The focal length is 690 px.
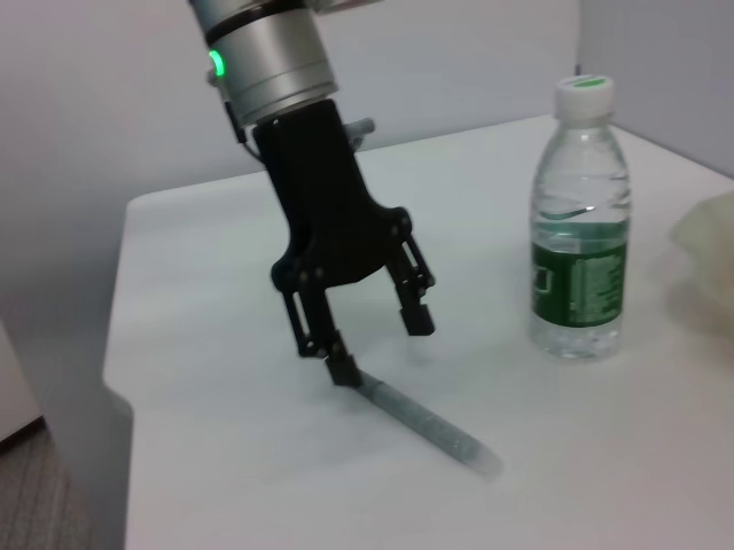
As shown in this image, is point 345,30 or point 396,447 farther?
point 345,30

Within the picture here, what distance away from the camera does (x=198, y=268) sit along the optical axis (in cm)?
64.8

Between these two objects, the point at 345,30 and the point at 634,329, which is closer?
the point at 634,329

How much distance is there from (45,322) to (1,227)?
14.2cm

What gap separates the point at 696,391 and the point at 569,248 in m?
0.116

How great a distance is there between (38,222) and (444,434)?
65.3 cm

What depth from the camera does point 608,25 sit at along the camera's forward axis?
0.844m

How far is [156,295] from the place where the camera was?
0.613 meters

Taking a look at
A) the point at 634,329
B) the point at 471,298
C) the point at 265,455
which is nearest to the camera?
the point at 265,455

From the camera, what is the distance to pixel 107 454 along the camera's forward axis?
3.439 feet

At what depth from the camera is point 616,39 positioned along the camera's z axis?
32.85 inches

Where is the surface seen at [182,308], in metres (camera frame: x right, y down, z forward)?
(-0.161, 0.027, 0.584)

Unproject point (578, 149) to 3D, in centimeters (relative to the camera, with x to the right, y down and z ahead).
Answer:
(11.8, -7.3, 40.3)

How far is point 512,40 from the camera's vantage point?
2.927 feet

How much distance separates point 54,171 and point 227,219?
0.241 meters

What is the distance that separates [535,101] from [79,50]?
566 millimetres

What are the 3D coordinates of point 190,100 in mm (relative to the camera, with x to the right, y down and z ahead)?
(-220, -211, 836)

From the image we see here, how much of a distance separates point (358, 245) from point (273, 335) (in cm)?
17.8

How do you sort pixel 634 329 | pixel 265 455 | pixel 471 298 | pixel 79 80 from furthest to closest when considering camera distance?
pixel 79 80 > pixel 471 298 > pixel 634 329 > pixel 265 455

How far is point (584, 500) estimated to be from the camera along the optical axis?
360 millimetres

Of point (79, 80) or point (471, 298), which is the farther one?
point (79, 80)

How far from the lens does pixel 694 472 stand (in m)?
0.368

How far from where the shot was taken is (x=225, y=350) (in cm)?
52.1
